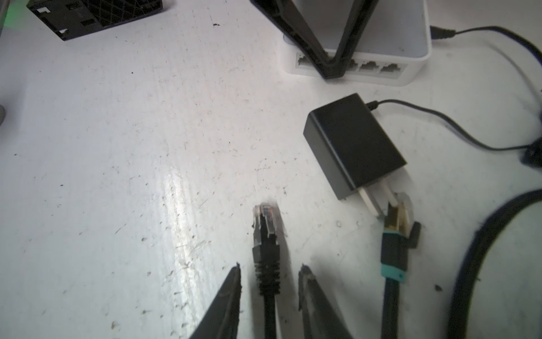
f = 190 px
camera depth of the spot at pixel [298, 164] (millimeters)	130
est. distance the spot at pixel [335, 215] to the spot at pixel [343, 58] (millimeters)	95
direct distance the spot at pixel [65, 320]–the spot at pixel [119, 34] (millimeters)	217
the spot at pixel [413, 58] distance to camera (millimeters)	125
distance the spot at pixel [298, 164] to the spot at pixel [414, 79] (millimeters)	112
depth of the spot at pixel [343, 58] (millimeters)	125
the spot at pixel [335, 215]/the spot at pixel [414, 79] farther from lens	spot at pixel [414, 79]
